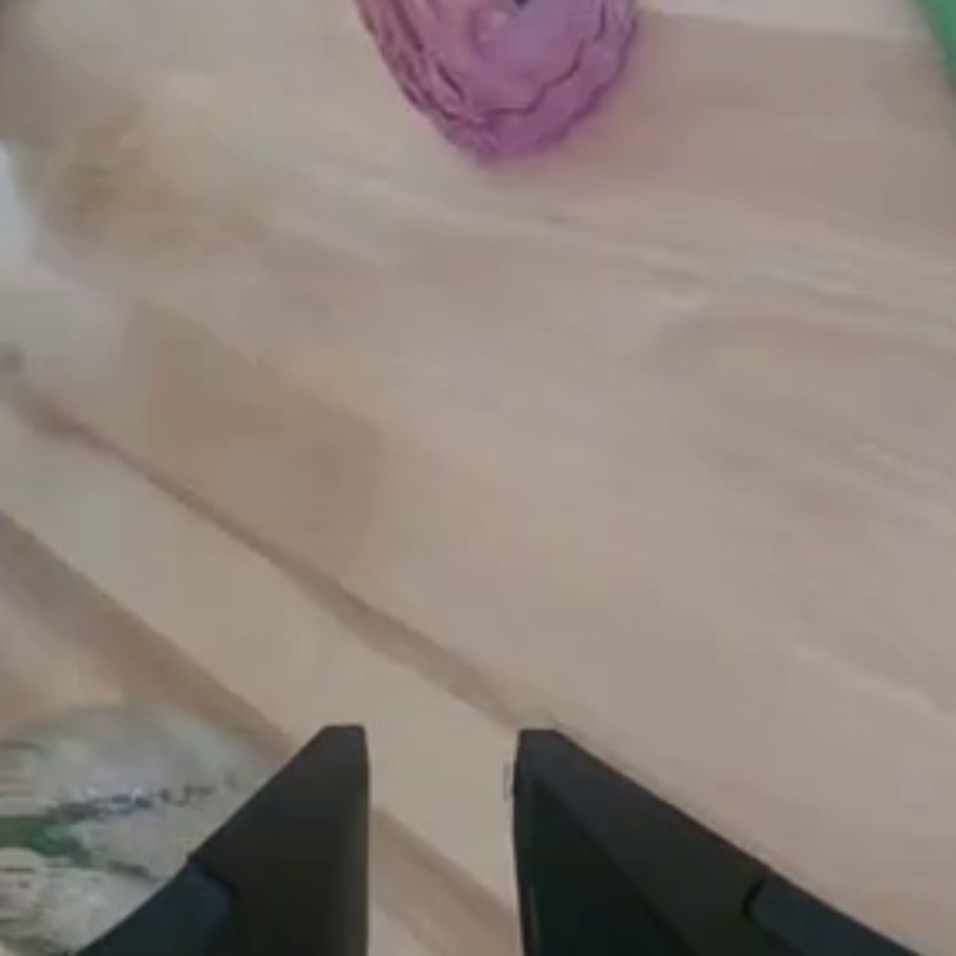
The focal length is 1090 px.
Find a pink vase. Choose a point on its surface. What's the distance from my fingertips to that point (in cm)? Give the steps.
Where the fingertips would meet: pixel (447, 762), depth ≈ 10.9 cm
Pink vase: pixel (498, 32), depth ≈ 28.6 cm
Forward = object depth - fingertip depth = 28.6 - 10.9 = 17.7 cm
Right of the fingertips ≈ 3.1 cm
Down from the fingertips ≈ -16.3 cm
Straight-line distance = √(forward² + right² + down²) = √(17.7² + 3.1² + (-16.3)²) = 24.3 cm
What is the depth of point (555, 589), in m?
0.292
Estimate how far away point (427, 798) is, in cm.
30.1
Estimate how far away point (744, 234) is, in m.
0.281
